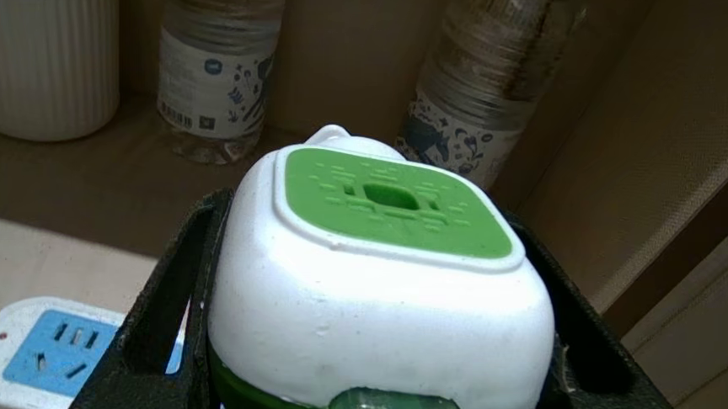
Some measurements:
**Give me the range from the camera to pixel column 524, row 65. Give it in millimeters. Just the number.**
305

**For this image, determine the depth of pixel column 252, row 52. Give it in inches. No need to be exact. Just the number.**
12

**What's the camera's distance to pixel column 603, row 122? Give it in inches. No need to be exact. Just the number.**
13

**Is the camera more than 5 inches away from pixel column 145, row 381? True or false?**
false

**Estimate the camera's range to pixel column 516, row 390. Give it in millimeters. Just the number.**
73

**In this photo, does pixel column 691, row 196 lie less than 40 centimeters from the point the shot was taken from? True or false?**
true

